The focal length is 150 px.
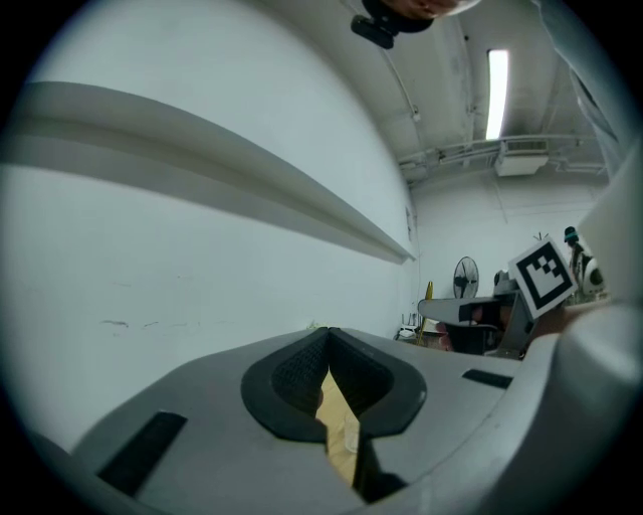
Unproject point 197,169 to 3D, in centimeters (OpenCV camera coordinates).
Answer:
(-37.4, -26.1, 33.9)

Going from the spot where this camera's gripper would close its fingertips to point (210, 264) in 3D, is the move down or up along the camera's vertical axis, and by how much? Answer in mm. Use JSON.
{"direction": "up", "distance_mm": 32}

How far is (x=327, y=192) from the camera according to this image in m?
0.591

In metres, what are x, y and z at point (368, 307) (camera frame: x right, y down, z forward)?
(0.380, 0.423, 1.206)

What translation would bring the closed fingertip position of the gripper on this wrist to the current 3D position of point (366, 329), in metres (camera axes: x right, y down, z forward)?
(0.352, 0.550, 1.053)

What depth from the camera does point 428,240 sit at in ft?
8.964

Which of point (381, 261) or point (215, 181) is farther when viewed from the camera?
point (381, 261)

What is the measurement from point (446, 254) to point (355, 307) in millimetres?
2656

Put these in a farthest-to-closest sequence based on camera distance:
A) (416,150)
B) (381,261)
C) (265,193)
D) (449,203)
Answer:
(449,203) → (416,150) → (381,261) → (265,193)

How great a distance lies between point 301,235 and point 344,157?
467 mm

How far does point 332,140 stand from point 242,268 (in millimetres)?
685

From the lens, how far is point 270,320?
531mm

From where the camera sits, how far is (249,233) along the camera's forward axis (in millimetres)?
486

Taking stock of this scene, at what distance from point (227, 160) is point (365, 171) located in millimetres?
839

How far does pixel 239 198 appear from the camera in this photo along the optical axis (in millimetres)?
455

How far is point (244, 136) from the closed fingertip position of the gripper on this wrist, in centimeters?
45.5

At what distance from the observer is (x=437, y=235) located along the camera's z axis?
2.632 meters

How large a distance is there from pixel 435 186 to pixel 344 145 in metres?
3.283

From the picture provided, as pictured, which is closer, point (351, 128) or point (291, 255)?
point (291, 255)

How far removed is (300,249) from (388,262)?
1357 millimetres

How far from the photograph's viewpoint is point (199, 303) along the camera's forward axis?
13.82 inches

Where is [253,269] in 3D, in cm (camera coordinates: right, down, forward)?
(-23.8, 4.2, 49.4)

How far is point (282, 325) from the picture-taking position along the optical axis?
56.9 cm

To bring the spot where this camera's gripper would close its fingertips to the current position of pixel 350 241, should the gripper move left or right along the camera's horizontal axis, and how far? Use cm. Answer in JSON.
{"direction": "right", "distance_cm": 17.8}

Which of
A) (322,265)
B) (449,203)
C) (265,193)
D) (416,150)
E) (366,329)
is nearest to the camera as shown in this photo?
(265,193)

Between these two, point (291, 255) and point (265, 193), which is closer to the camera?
point (265, 193)

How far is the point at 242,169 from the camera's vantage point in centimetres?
43.0
